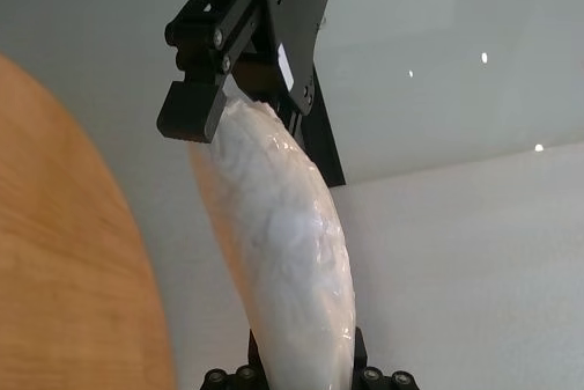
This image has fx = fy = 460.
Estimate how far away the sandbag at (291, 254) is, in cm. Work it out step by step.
Physical span ≈ 4.0 cm
Edges: (233, 275), (343, 237)
Span in the image = sqrt((343 - 233)^2 + (275 - 237)^2) = 116 px
Depth = focal length * physical span / span in the image = 460 * 4.0 / 116 = 15.9 cm
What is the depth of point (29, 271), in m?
0.34
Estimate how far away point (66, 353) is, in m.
0.37
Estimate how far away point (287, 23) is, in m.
0.18
